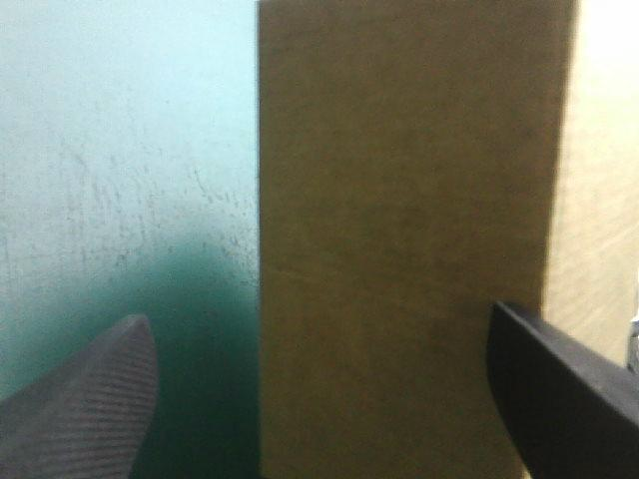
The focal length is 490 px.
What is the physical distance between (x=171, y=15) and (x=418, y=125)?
17.64 inches

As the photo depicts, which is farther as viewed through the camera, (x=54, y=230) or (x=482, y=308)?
(x=54, y=230)

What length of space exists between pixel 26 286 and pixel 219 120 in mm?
238

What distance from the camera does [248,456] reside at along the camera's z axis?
14.89 inches

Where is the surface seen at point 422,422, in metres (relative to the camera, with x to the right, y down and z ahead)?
(0.030, 0.059, 0.140)

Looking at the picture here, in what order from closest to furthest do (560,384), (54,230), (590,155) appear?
(560,384), (590,155), (54,230)

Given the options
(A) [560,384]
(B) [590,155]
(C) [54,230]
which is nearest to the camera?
(A) [560,384]

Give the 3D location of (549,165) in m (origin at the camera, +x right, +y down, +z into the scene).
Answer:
(0.051, -0.011, 0.109)

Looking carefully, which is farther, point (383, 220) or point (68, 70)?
point (68, 70)

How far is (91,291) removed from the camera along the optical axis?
0.348 m

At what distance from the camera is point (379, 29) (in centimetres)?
13.3

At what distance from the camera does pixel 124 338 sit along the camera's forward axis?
0.102 metres

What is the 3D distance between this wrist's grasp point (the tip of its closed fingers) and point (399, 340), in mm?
32

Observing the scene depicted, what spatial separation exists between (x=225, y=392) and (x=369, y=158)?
11.87 inches

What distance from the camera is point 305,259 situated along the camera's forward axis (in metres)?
0.165

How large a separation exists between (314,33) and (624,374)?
0.383 ft

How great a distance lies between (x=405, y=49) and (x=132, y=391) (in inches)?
4.11

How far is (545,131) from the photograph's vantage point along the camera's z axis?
0.358 feet

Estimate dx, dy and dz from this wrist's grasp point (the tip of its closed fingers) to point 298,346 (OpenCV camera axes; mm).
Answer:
(-8, 15, 54)

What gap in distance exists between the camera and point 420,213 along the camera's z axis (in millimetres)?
132

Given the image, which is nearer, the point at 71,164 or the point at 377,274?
the point at 377,274

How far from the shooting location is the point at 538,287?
11.4cm

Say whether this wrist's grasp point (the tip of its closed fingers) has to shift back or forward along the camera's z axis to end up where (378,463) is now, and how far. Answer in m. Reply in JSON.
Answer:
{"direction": "forward", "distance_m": 0.034}

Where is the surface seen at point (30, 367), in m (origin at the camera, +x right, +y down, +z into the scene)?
(-0.175, 0.094, 0.307)

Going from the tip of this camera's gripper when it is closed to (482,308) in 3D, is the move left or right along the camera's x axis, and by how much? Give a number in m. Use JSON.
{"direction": "right", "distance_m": 0.040}

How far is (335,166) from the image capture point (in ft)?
0.493

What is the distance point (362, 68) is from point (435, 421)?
3.94 inches
